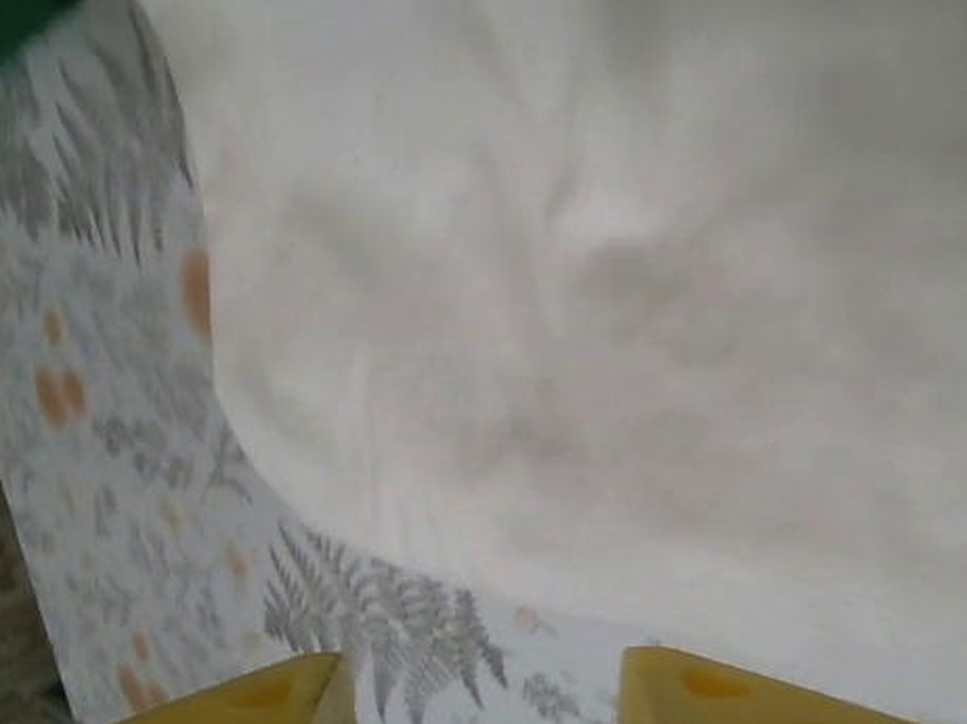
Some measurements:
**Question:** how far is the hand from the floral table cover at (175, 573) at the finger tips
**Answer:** 39.3 centimetres away.

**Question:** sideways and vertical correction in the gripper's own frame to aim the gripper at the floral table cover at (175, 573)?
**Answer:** The gripper should go 16.3 centimetres left and 21.3 centimetres down.

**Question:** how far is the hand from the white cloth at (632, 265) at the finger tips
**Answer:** 11.4 centimetres away.

